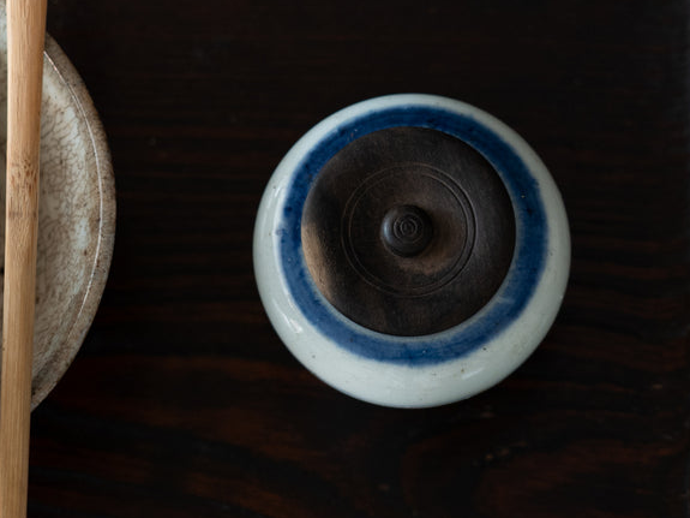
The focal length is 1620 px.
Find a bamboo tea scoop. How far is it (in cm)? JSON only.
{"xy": [17, 260], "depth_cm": 34.9}
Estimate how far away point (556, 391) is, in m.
0.386
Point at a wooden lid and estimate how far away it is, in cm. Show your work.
Location: (407, 231)
Opposite edges: (301, 226), (514, 237)
Apparent size = √((514 - 301)² + (237 - 226)²) = 213 px
True size ≈ 4.4 cm
Depth = focal length · true size / apparent size = 1620 · 4.4 / 213 = 33.5 cm
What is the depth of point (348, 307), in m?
0.337
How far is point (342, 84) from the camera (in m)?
0.402
